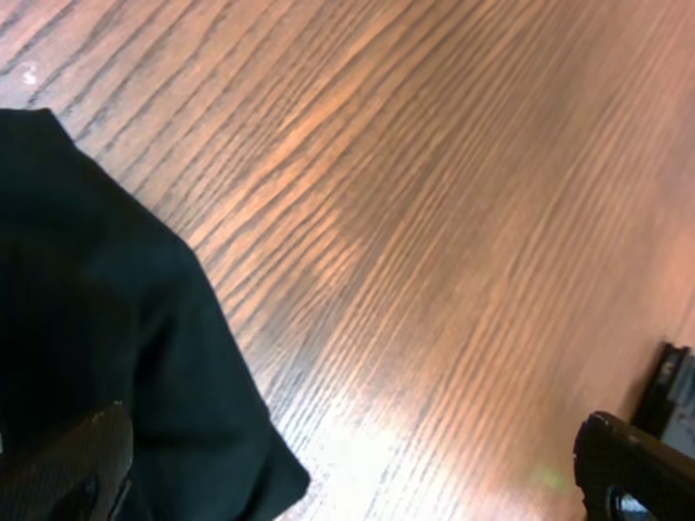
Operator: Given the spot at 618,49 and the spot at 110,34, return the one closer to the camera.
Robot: The spot at 110,34
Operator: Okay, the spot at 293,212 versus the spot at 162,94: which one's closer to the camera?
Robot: The spot at 162,94
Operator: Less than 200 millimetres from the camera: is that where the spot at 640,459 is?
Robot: Yep
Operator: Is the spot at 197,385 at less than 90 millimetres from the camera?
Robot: Nope
